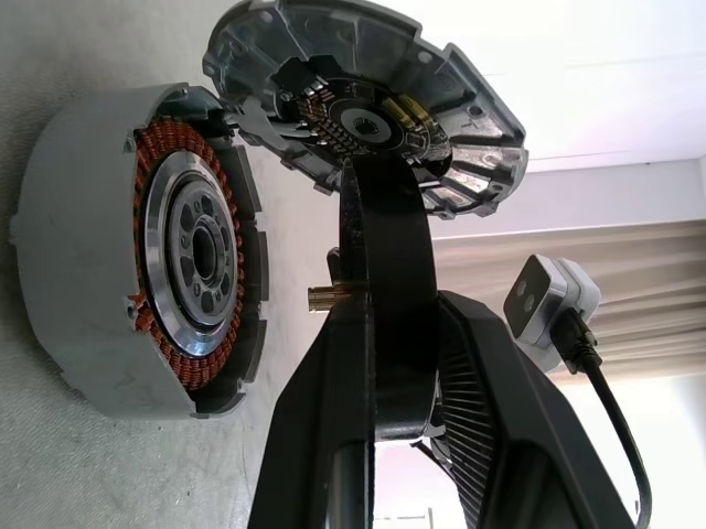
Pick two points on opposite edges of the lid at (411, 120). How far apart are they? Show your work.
Real size: about 7.1 cm
Endpoints: (209, 49), (526, 160)
Size in the image = sqrt((526 - 209)^2 + (160 - 49)^2) = 336 px
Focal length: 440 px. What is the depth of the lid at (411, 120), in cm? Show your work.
Depth = focal length * real size / size in the image = 440 * 7.1 / 336 = 9.3 cm
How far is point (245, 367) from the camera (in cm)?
15.2
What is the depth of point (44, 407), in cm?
9.3
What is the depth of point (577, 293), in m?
0.205
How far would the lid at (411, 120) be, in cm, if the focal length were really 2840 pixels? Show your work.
Depth = focal length * real size / size in the image = 2840 * 7.1 / 336 = 60.0 cm
